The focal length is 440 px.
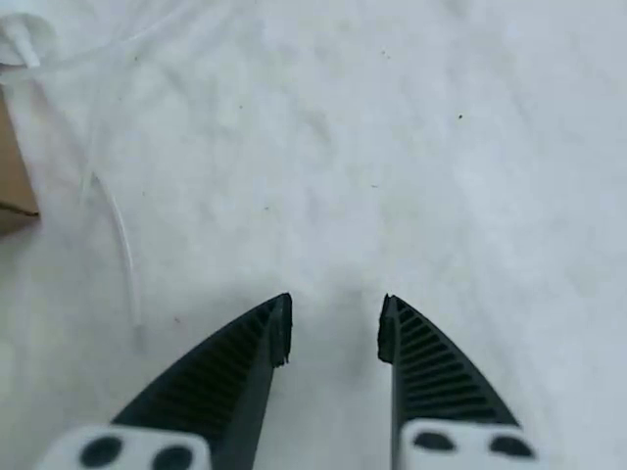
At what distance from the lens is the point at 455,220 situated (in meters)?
0.195

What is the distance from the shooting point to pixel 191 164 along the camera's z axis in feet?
0.629

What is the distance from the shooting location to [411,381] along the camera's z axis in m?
0.098

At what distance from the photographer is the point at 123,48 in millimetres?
197

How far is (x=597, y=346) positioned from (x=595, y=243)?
0.044 m

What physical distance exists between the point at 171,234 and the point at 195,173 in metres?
0.028

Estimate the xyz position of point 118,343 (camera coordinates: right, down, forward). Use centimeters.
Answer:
(-8.1, 4.3, 17.7)

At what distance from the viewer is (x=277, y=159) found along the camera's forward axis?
193 mm

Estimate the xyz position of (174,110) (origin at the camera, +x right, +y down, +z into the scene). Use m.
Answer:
(-0.065, -0.056, 0.197)

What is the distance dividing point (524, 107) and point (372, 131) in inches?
2.84

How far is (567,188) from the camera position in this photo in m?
0.199

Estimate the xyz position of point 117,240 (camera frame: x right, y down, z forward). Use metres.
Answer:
(-0.085, 0.002, 0.186)

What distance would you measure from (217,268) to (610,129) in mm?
188

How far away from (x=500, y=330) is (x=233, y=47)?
0.171 metres

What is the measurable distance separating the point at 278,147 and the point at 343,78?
0.043 m

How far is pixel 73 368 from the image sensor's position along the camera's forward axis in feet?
0.576

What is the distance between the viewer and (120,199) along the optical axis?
7.39 inches

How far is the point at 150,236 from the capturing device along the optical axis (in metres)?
0.186
